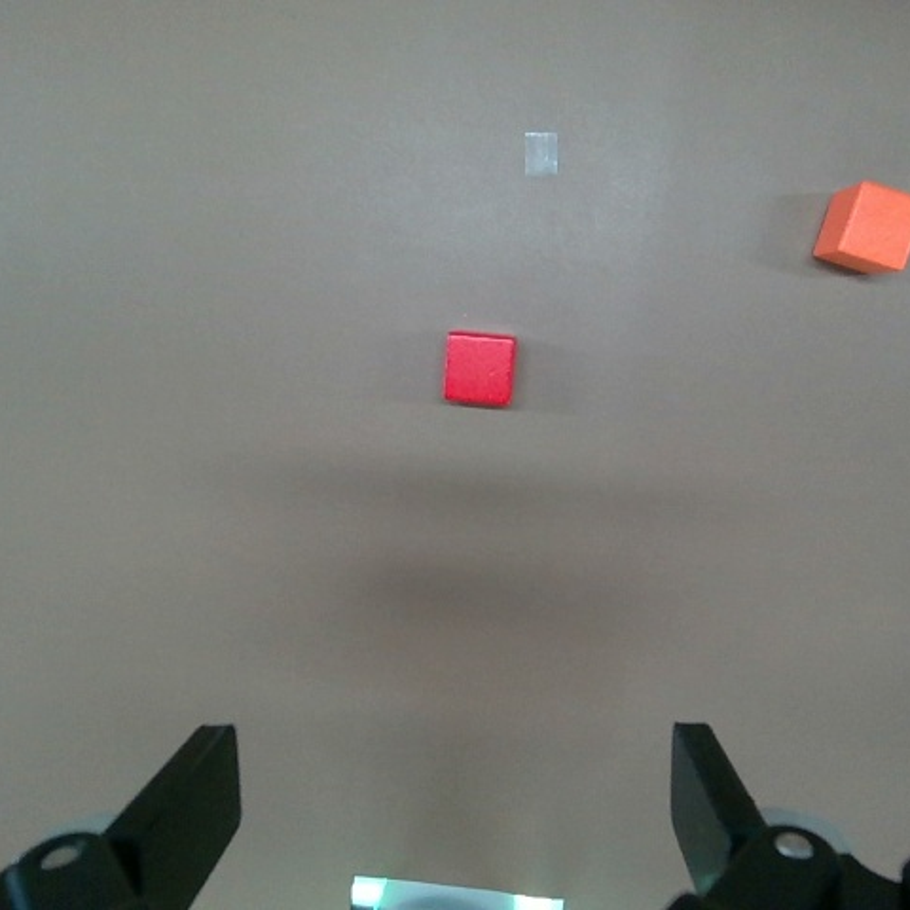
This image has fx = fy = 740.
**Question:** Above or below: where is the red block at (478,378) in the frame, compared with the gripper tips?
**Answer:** The red block at (478,378) appears above the gripper tips in the frame.

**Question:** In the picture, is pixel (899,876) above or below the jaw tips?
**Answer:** In the picture, pixel (899,876) is below the jaw tips.

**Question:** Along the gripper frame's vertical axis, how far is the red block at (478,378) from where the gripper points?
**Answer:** Move 9.1 cm up.

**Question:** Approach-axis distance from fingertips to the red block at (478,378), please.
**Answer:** Approx. 38.1 cm.

